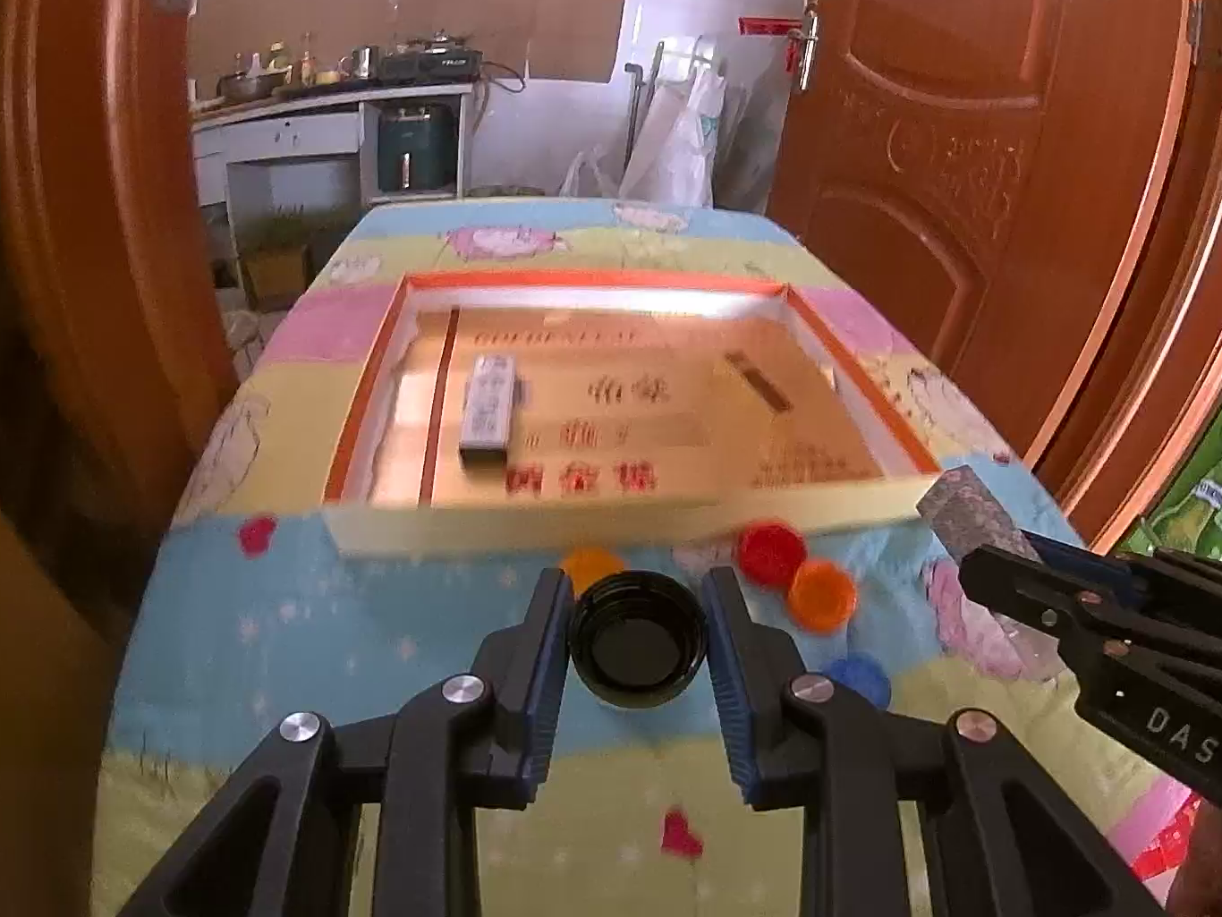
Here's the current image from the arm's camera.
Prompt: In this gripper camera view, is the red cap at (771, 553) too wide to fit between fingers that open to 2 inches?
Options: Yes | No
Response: No

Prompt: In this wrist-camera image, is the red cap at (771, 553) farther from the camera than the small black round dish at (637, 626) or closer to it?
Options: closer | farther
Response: farther

